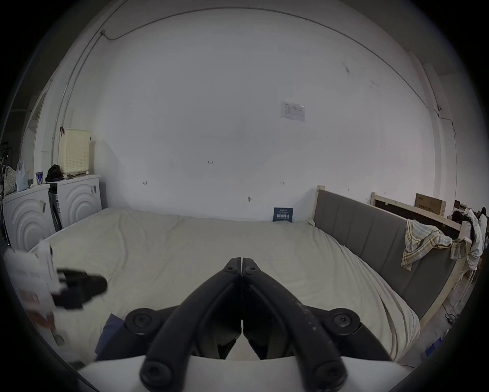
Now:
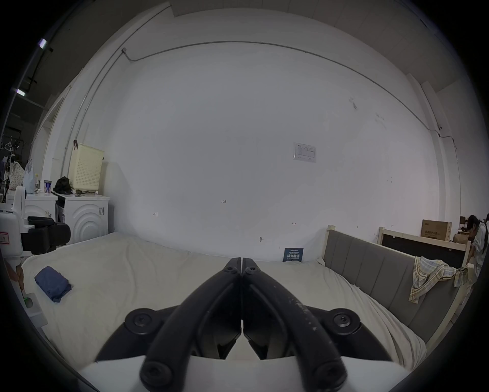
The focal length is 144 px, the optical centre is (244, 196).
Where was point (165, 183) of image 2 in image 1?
[152, 151]
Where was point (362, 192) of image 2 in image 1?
[354, 154]
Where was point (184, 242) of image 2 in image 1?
[175, 207]
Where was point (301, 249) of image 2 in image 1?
[291, 209]
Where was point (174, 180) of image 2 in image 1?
[161, 146]
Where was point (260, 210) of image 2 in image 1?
[248, 170]
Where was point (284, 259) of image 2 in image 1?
[274, 219]
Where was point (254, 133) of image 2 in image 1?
[239, 94]
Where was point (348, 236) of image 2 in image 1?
[337, 195]
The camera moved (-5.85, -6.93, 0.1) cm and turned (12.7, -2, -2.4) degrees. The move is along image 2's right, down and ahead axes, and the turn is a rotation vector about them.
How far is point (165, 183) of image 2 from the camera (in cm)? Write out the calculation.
Same point in image 1: (152, 151)
Lens distortion: too large to triangulate
Estimated depth ≈ 118.1 cm
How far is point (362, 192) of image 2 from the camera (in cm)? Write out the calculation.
Same point in image 1: (354, 154)
Lens distortion: too large to triangulate
Estimated depth ≈ 117.7 cm
